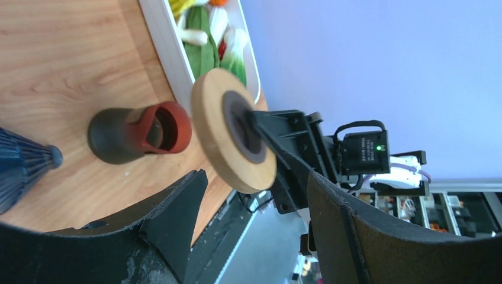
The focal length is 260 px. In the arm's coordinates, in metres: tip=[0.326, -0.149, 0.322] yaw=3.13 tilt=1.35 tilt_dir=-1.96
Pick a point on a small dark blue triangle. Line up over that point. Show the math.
Small dark blue triangle: pixel (21, 162)
Going straight down, the gripper lands at: (221, 176)
Error right in the picture ≈ -0.037 m
Error up in the picture ≈ 0.020 m
Picture right, in the arm's axes = (cos(yaw), sin(yaw)) = (cos(3.13), sin(3.13)) = (-1.000, 0.012)
Picture up, in the arm's axes = (-sin(yaw), cos(yaw)) = (-0.012, -1.000)
Move = error right · picture right + error up · picture up = -0.037 · (-1.000, 0.012) + 0.020 · (-0.012, -1.000) = (0.037, -0.020) m
Target = tip + move = (0.326, -0.149) + (0.037, -0.020) = (0.363, -0.169) m
Length of the move = √(0.037² + (-0.020)²) = 0.042 m
Already lined up (within 0.02 m)? 0.042 ≥ 0.02, so no
